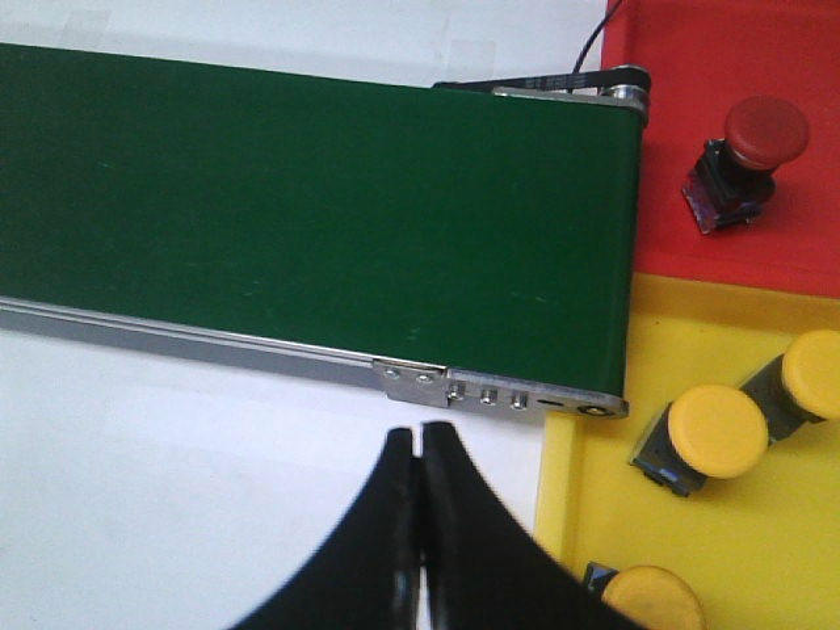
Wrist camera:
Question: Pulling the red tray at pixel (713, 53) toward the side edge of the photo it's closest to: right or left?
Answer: right

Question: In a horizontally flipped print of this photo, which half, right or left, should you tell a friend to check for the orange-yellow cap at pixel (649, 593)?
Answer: left

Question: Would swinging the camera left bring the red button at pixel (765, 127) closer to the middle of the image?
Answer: no

